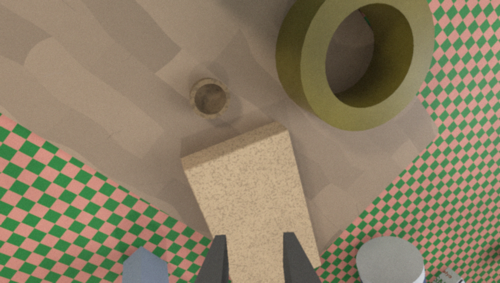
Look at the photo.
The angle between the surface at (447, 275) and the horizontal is 90 degrees.
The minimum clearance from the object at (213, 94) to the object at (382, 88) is 4.6 centimetres.
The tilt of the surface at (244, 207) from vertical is 90 degrees.
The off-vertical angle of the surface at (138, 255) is 0 degrees.
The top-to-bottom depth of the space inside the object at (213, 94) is 1.0 centimetres.
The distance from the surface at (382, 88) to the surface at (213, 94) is 14.0 centimetres.
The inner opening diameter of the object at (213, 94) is 2.5 centimetres.
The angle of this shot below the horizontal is 62 degrees.
